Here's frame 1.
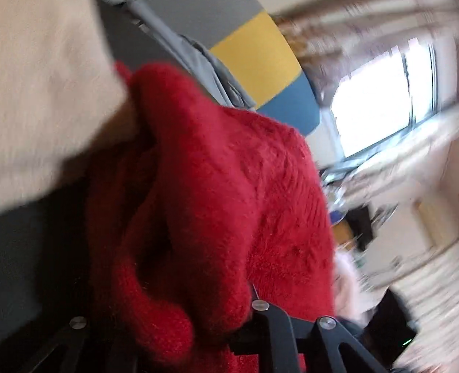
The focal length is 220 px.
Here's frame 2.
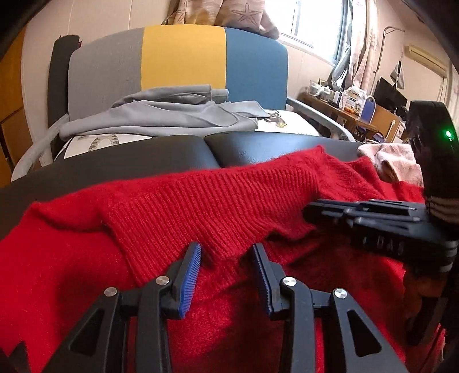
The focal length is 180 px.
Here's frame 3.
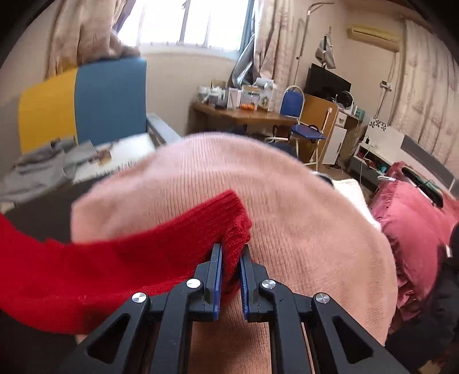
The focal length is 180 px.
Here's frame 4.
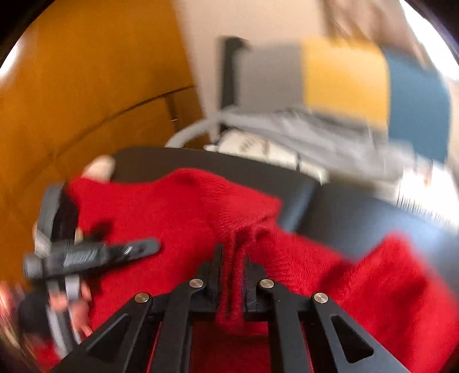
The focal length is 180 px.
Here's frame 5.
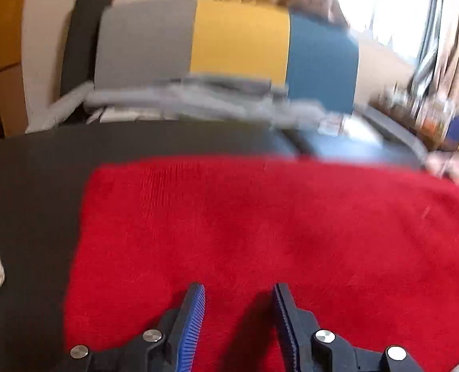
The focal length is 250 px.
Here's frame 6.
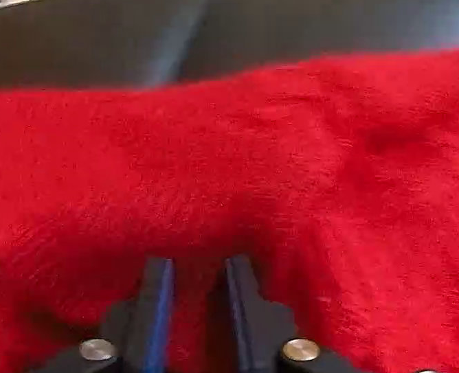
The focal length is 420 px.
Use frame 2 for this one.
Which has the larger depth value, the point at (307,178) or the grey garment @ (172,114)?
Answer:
I think the grey garment @ (172,114).
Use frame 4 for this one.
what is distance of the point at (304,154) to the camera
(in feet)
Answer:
Roughly 1.7 feet from the viewpoint.
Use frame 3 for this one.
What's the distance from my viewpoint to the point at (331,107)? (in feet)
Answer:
Estimated at 4.7 feet.
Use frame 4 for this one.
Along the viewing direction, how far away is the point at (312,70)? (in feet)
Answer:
The point at (312,70) sits about 1.8 feet away.
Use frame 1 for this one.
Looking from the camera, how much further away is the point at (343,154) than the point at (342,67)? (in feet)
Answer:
My estimate is 2.9 feet.
